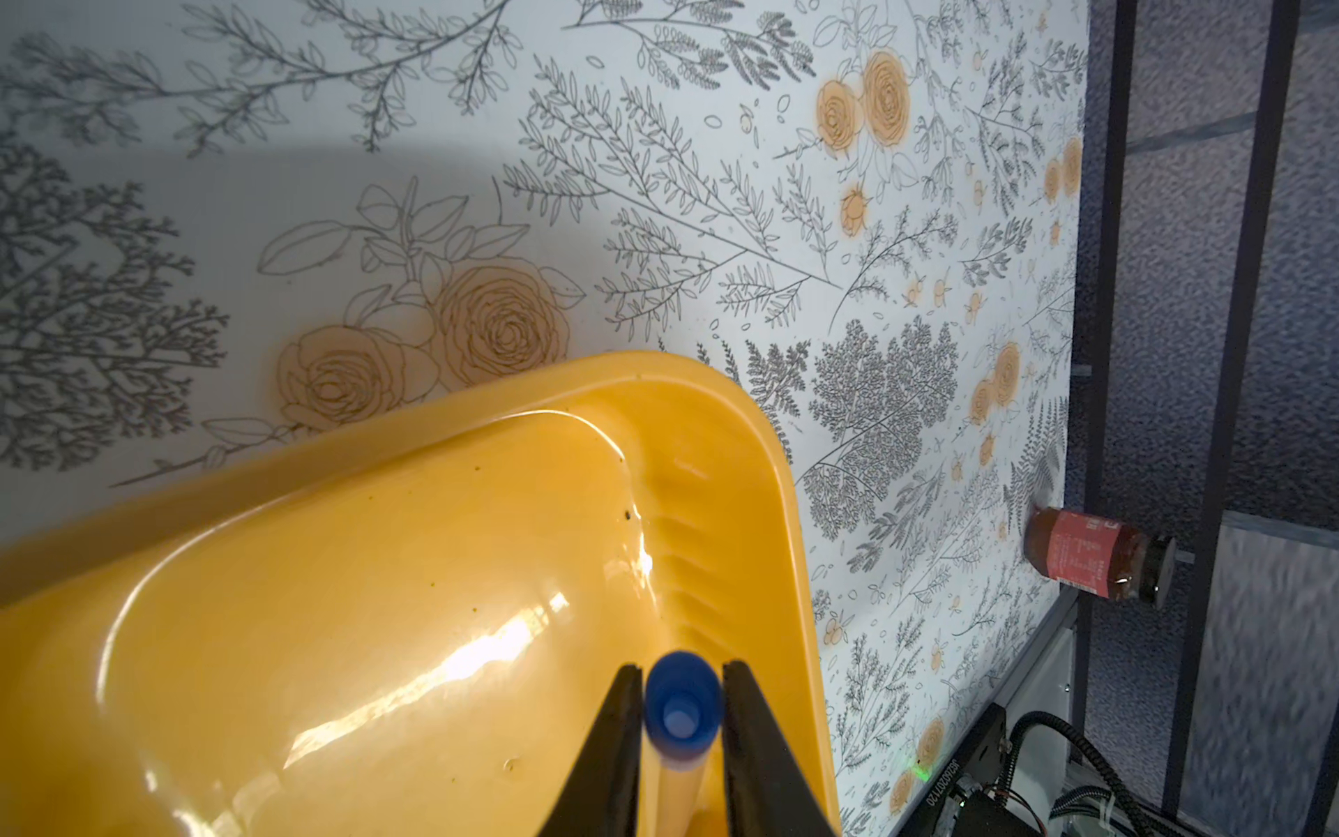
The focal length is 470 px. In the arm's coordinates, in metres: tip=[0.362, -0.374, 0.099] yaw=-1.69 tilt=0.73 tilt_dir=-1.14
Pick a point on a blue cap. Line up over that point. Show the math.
Blue cap: at (680, 708)
Going straight down, the gripper lands at: (541, 561)
Offset right in the picture ≈ -0.008 m (measured in the arm's xy plane; from this camera angle, the point appears right of the landing spot)
Offset up in the picture ≈ 0.004 m
Picture right, in the arm's axes = (cos(yaw), sin(yaw)) = (cos(-1.69), sin(-1.69)) = (-0.119, -0.993)
Picture up, in the arm's axes = (-sin(yaw), cos(yaw)) = (0.993, -0.119)
Move = offset right × picture right + offset up × picture up = -0.008 × (-0.119, -0.993) + 0.004 × (0.993, -0.119) = (0.005, 0.007) m
Target = tip + move = (0.362, -0.374) + (0.005, 0.007) = (0.367, -0.367) m
Length of the move = √(0.005² + 0.007²) = 0.009 m
Already lined up (within 0.02 m)? 0.009 < 0.02, so yes
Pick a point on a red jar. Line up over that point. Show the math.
Red jar: at (1088, 555)
Going straight down, the gripper lands at: (541, 561)
Offset right in the picture ≈ 0.423 m
Offset up in the picture ≈ -0.086 m
Picture right, in the arm's axes = (cos(yaw), sin(yaw)) = (cos(-1.69), sin(-1.69)) = (-0.119, -0.993)
Picture up, in the arm's axes = (-sin(yaw), cos(yaw)) = (0.993, -0.119)
Move = offset right × picture right + offset up × picture up = 0.423 × (-0.119, -0.993) + (-0.086) × (0.993, -0.119) = (-0.136, -0.410) m
Target = tip + move = (0.362, -0.374) + (-0.136, -0.410) = (0.226, -0.784) m
Length of the move = √((-0.136)² + (-0.410)²) = 0.432 m
Already lined up (within 0.02 m)? 0.432 ≥ 0.02, so no
